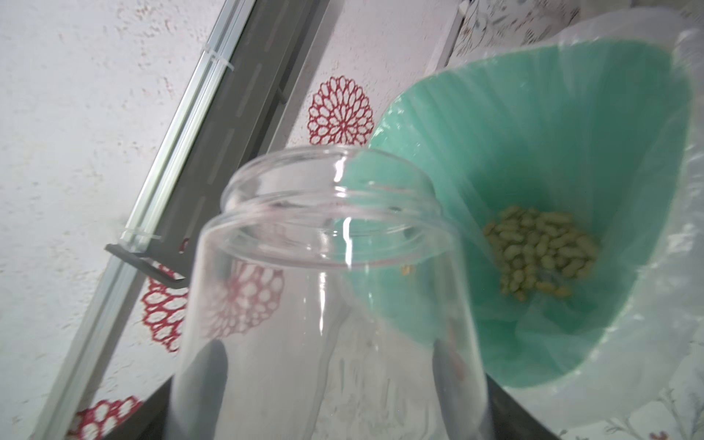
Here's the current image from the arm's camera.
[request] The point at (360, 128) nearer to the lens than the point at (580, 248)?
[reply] no
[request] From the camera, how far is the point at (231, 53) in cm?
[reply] 33.4 centimetres
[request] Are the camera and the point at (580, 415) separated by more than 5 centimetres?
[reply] yes
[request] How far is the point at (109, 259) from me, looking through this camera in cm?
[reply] 30.7 centimetres
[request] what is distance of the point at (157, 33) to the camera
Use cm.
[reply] 31.0 centimetres
